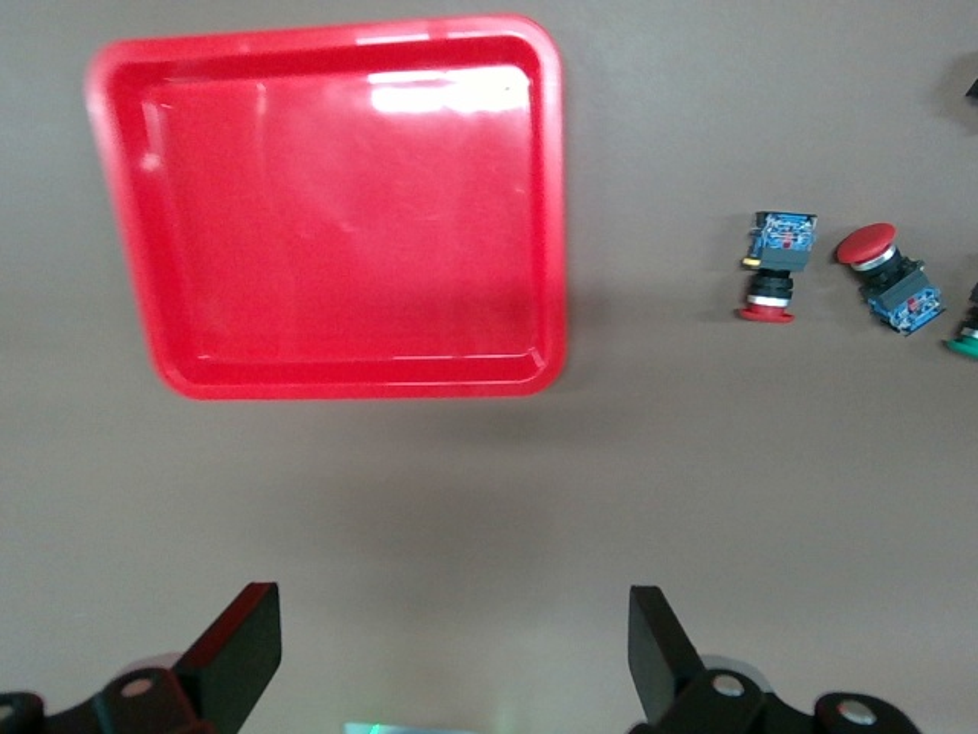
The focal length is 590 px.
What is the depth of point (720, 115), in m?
0.412
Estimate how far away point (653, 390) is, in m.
0.488
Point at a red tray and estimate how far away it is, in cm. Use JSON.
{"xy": [338, 198], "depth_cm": 45.2}
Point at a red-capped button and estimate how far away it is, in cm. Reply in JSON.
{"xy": [867, 243], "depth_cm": 41.7}
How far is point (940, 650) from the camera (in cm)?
55.5
